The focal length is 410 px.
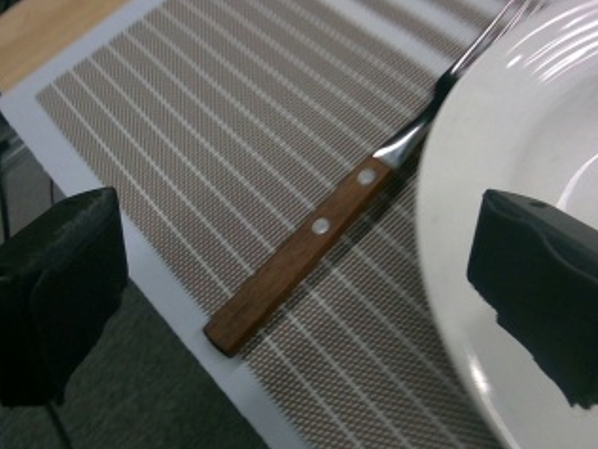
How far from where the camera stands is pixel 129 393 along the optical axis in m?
0.722

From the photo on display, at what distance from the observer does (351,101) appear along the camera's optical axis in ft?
0.685

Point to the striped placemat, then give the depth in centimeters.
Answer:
[229, 120], 21.1 centimeters

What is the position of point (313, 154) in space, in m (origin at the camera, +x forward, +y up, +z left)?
(0.198, 0.034, -0.006)

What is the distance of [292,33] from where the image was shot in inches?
9.13

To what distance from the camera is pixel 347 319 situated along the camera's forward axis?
0.539 feet

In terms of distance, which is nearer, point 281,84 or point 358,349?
point 358,349

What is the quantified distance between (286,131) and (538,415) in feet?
0.494

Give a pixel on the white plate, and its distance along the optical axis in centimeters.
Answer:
(589, 141), 17.8 centimeters

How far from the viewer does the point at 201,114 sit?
0.702 feet

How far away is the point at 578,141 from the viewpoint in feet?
0.578

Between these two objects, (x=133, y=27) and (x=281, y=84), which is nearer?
(x=281, y=84)

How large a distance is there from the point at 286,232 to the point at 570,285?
0.122 meters

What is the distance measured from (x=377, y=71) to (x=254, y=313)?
0.139 m

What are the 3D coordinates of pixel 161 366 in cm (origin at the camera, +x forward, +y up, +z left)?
(73.4, -26.0, 25.1)

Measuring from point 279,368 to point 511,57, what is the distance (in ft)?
0.499

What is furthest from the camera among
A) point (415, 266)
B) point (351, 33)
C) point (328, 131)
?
point (351, 33)

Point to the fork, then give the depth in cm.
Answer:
(315, 228), 17.7 cm

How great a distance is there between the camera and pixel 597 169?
0.177m

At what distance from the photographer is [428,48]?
218 millimetres
